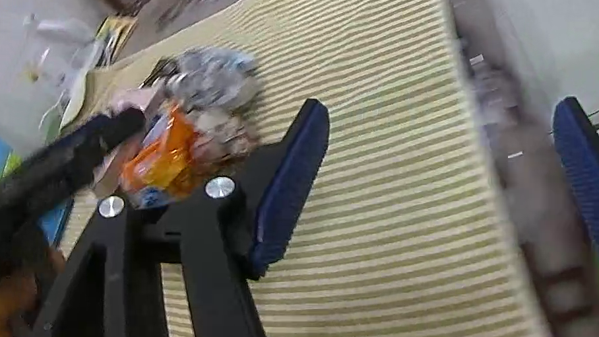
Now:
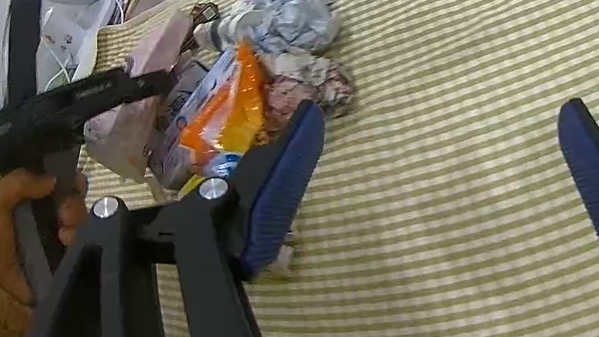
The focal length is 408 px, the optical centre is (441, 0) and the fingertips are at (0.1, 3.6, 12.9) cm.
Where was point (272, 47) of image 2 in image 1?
[200, 105]
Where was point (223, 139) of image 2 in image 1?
[152, 178]
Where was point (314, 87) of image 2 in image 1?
[222, 143]
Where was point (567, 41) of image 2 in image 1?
[424, 118]
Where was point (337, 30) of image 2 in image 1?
[254, 93]
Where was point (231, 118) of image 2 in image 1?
[160, 163]
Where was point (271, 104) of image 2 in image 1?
[192, 153]
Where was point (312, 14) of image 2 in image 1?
[227, 81]
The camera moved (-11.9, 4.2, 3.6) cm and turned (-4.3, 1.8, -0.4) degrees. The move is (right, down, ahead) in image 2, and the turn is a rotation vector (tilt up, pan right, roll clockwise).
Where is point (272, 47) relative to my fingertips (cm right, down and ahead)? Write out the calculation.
Match in image 1: (200, 105)
Lens distortion: too large to triangulate
Depth ≈ 30.8 cm
Right of the camera ≈ -13.7 cm
Down from the camera ≈ 3.8 cm
From the fingertips = (right, down, depth) - fingertips = (-13.7, 3.8, 30.8) - (0.1, 3.6, 12.9) = (-13.8, 0.2, 17.9) cm
Between the fingers? no
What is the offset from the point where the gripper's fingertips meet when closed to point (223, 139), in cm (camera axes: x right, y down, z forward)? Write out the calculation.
Match in image 1: (152, 178)
Lens distortion: too large to triangulate
Depth ≈ 23.5 cm
Right of the camera ≈ -14.7 cm
Down from the camera ≈ 9.4 cm
From the fingertips = (right, down, depth) - fingertips = (-14.7, 9.4, 23.5) - (0.1, 3.6, 12.9) = (-14.8, 5.8, 10.6) cm
Between the fingers? no
